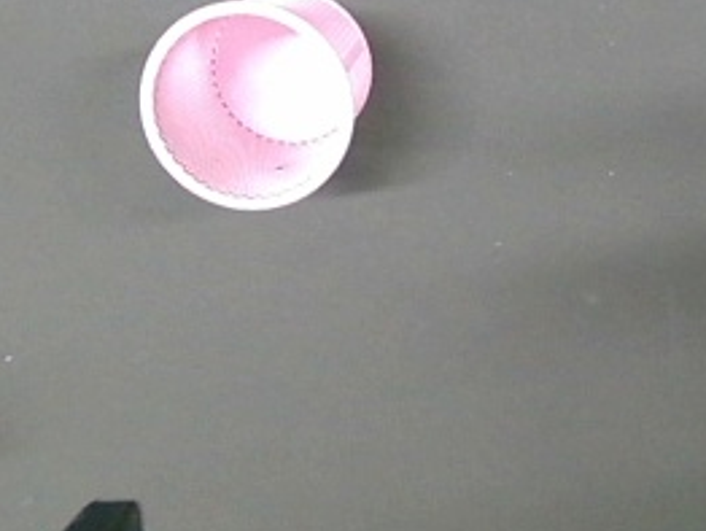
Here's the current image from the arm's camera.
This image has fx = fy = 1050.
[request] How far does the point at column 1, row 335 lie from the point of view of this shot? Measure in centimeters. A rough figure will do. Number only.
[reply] 62
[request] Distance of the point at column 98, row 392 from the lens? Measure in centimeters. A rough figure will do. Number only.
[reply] 62
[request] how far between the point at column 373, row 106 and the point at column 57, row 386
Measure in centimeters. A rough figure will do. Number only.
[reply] 24
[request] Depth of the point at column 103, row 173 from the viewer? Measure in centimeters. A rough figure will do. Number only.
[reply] 57
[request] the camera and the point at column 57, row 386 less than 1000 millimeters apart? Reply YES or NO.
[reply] YES
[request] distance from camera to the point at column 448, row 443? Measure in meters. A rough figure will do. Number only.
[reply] 0.61
